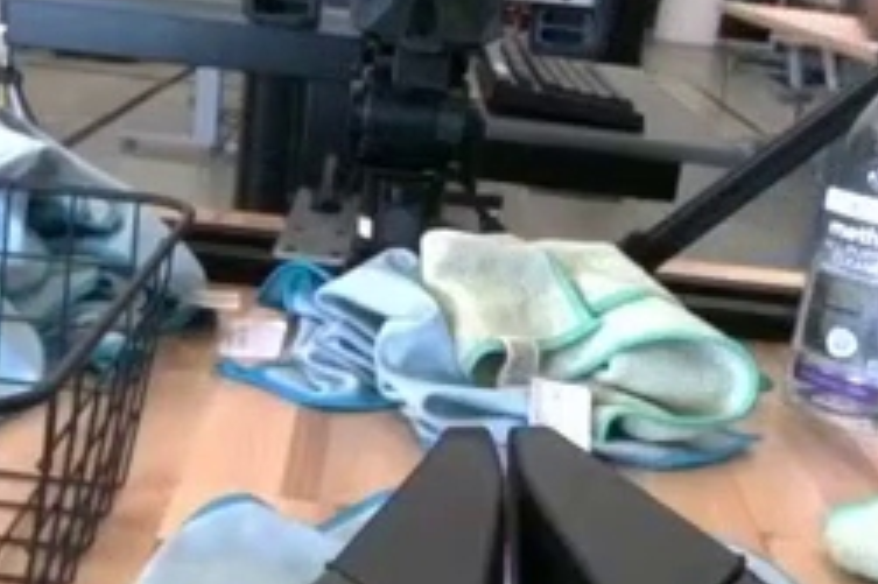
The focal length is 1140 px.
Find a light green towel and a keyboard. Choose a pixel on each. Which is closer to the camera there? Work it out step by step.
Light green towel: pixel (557, 312), depth ≈ 62.4 cm
Keyboard: pixel (550, 89), depth ≈ 116.0 cm
Comparison: 62.4 < 116.0
Answer: light green towel
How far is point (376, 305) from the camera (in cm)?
61.5
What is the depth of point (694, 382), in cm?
59.6
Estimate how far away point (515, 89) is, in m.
1.139
